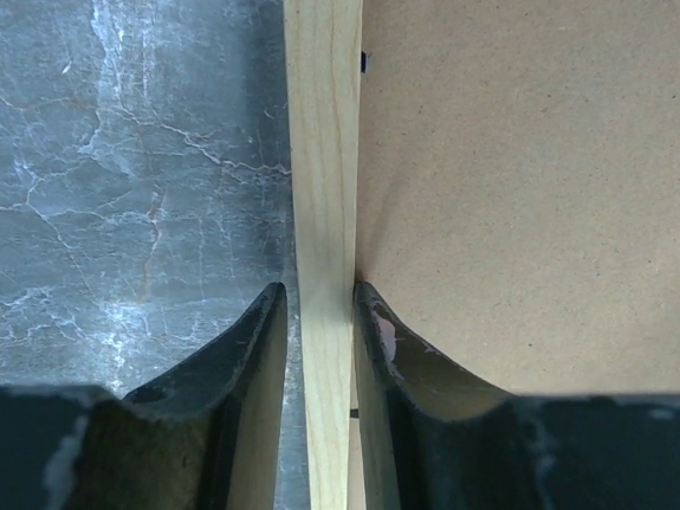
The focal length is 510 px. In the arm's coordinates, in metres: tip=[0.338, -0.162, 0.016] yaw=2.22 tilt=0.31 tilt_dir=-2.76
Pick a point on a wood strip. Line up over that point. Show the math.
Wood strip: pixel (329, 167)
Where the gripper would land: (318, 294)
Offset right in the image: about 0.003 m
Offset up in the image: about 0.043 m
Image right, in the arm's axes = (cos(yaw), sin(yaw)) = (cos(2.22), sin(2.22)) = (-0.605, 0.797)
Image up, in the arm's axes = (-sin(yaw), cos(yaw)) = (-0.797, -0.605)
Move = offset right * image right + offset up * image up = 0.003 * (-0.605, 0.797) + 0.043 * (-0.797, -0.605) = (-0.036, -0.024) m
Target = tip + move = (0.338, -0.162) + (-0.036, -0.024) = (0.302, -0.186) m
Length of the move = sqrt((-0.036)^2 + (-0.024)^2) = 0.043 m
Already lined up (within 0.02 m)? 0.043 >= 0.02, so no
